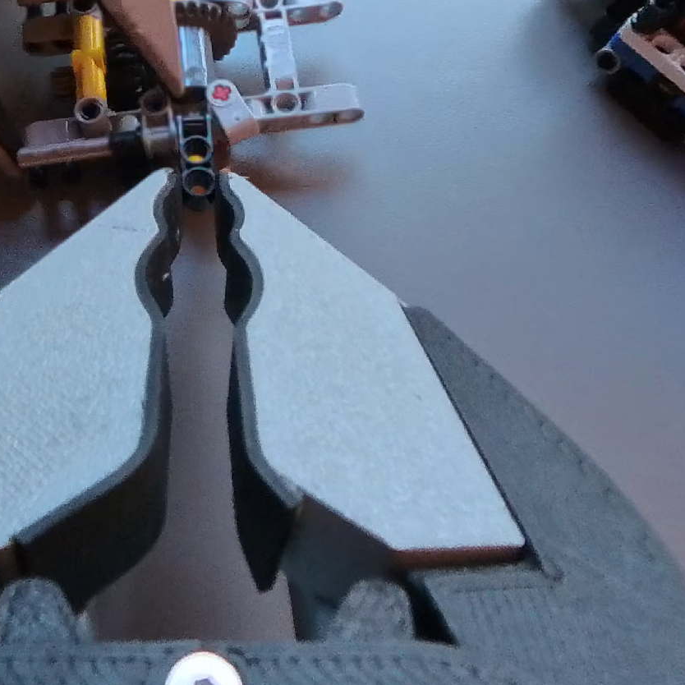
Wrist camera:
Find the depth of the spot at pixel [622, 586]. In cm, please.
7.2 cm
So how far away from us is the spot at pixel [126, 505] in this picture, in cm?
7.0 cm
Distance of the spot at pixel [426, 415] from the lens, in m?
0.085 m
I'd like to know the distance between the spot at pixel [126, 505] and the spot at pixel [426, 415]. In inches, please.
1.4 in
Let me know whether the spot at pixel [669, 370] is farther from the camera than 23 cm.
no
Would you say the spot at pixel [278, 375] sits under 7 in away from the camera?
yes
